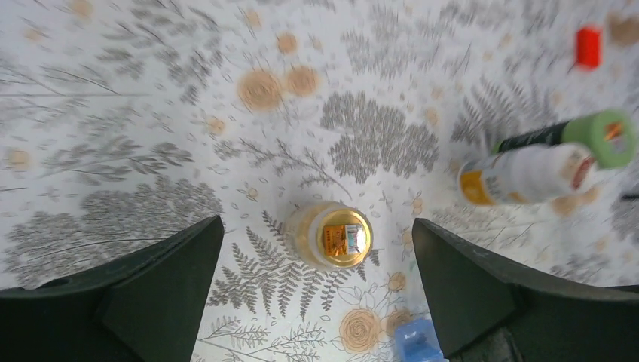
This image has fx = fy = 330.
> How much is the width of the white bottle at column 538, row 173?
about 4.7cm
> i need the depth for the green-lidded bottle at column 602, row 130
about 26.0cm
